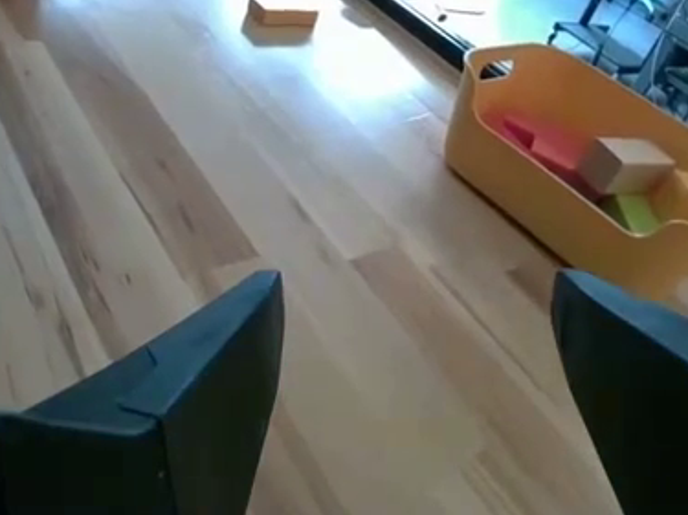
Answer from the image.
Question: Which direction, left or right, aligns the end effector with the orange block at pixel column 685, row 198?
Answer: right

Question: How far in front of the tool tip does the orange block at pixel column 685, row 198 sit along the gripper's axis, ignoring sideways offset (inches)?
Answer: 11 inches

